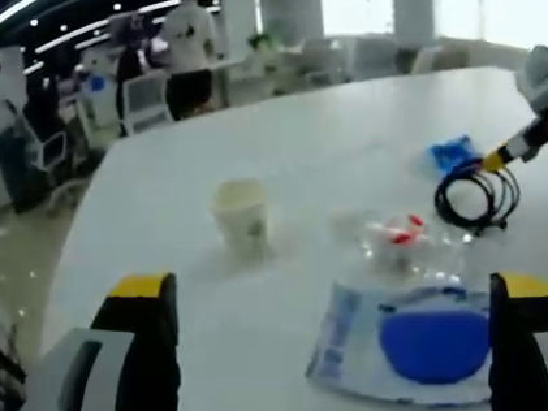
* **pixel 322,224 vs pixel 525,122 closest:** pixel 322,224
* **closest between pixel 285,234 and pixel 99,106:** pixel 285,234
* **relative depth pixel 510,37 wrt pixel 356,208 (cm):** 91.0
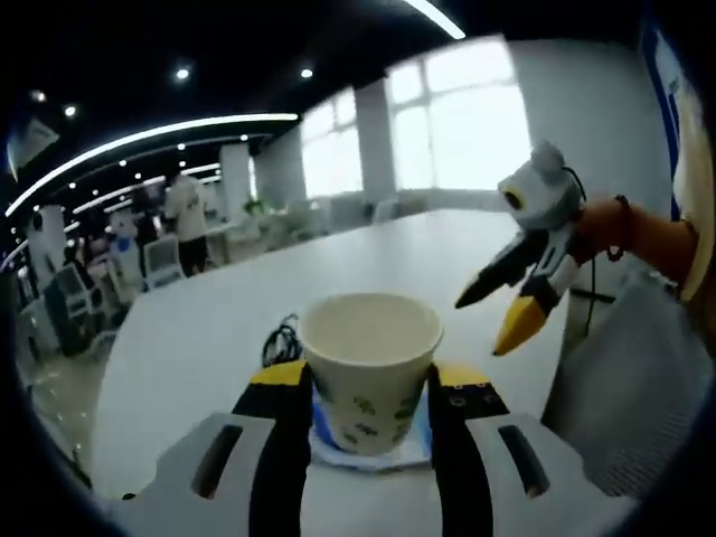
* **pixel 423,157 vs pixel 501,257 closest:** pixel 501,257
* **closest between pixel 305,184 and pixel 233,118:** pixel 233,118
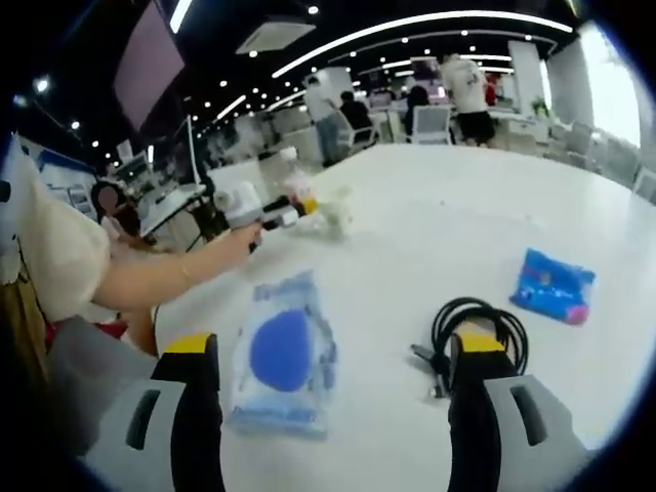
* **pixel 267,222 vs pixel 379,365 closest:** pixel 379,365
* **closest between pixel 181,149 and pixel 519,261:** pixel 519,261
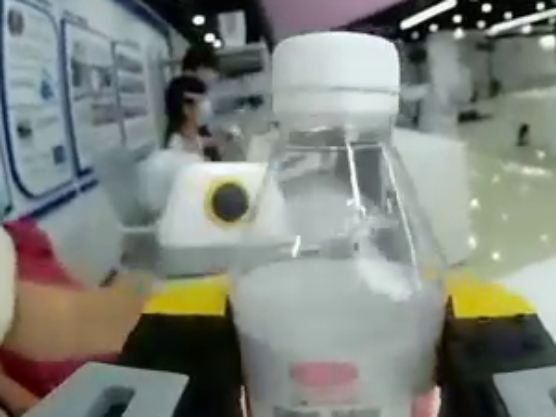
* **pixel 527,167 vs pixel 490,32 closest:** pixel 527,167
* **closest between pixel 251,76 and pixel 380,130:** pixel 380,130
